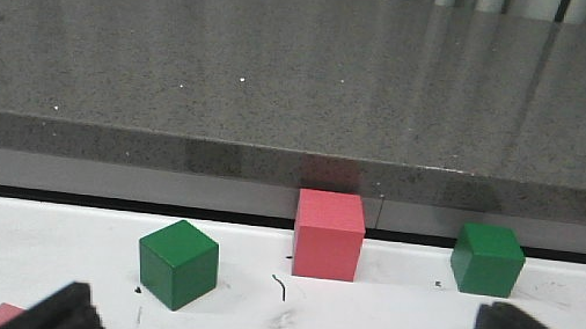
- If a reach ended at the red cube at (329, 219) instead of the green cube at (177, 254), which way must the arm go to fix it, right or left?
- Left.
- Which way, left or right in the camera's view, would the red cube at (329, 219) move if kicked on the side turned away from the green cube at (177, 254)?
- Left.
